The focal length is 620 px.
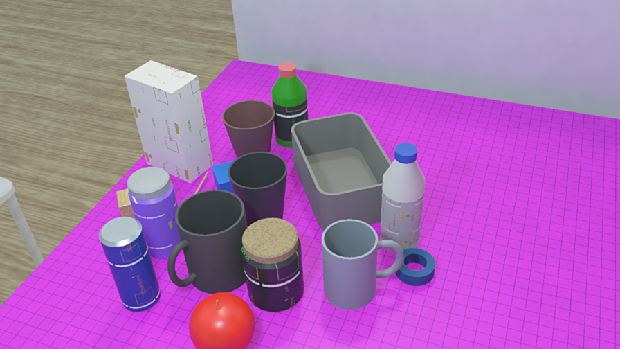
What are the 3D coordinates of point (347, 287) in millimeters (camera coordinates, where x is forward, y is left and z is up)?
(804, -48, -145)

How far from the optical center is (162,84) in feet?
3.160

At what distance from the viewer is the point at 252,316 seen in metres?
0.768

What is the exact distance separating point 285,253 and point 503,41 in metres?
0.674

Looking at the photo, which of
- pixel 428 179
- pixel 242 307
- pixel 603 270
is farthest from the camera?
pixel 428 179

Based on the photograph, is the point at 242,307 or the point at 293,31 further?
the point at 293,31

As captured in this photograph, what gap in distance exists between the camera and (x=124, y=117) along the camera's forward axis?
281.2 cm

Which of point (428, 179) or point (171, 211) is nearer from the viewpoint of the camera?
point (171, 211)

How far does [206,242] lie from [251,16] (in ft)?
2.308

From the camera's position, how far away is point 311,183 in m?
0.952

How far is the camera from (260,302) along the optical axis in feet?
2.700

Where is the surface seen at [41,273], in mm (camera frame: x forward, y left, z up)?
(907, 391, -144)

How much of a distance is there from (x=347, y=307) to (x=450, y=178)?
0.326 meters

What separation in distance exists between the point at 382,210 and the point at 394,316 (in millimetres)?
150

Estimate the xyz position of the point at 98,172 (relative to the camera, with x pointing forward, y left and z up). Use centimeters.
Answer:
(250.7, 85.3, 1.0)

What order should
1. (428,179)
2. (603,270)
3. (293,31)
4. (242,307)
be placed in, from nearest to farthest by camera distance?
(242,307), (603,270), (428,179), (293,31)

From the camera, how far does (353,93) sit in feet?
4.120

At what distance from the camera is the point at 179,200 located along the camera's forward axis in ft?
3.348

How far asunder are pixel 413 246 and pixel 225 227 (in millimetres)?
275

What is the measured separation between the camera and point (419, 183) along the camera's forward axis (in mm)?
837

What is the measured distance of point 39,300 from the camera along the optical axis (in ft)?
2.843

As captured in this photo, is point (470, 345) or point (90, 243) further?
point (90, 243)

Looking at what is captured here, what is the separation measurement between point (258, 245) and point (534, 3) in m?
0.704
